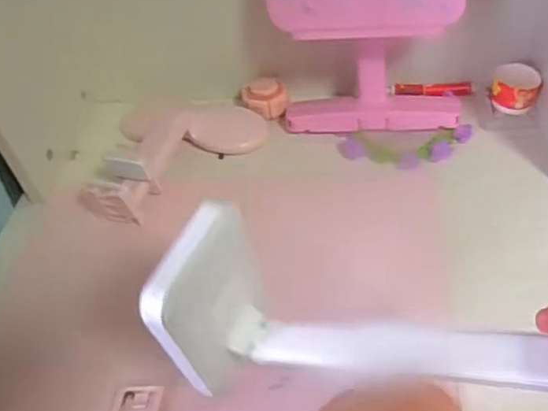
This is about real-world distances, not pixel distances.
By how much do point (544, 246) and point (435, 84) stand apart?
0.28 metres

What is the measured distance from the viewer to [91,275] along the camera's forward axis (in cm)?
64.9

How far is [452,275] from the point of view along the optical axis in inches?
25.88

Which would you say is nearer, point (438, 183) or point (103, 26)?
point (438, 183)

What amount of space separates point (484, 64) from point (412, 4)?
7.49 inches

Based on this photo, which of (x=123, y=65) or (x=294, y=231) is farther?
(x=123, y=65)

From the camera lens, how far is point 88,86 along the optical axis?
90.4 cm

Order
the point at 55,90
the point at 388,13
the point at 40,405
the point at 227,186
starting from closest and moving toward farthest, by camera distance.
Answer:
the point at 40,405, the point at 388,13, the point at 227,186, the point at 55,90

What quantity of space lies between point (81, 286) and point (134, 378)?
11.9 cm

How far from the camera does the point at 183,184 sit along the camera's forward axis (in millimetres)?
752

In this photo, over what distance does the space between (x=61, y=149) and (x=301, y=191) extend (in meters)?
0.31

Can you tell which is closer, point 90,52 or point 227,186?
point 227,186

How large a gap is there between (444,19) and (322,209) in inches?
10.35

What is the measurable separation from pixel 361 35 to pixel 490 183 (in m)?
0.24

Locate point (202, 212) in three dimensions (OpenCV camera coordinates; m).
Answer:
(-0.042, 0.005, 0.382)

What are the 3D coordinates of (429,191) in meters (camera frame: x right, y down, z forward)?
(0.189, -0.017, 0.698)

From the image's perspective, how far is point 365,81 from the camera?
759 millimetres

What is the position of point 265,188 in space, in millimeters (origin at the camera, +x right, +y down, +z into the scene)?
(-7, -21, 755)

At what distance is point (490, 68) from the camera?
0.78 meters

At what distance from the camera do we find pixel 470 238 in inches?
26.45

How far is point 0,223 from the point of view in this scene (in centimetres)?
76.5

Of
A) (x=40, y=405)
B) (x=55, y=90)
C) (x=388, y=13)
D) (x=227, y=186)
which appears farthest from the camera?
(x=55, y=90)

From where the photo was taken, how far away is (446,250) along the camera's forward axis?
2.190ft
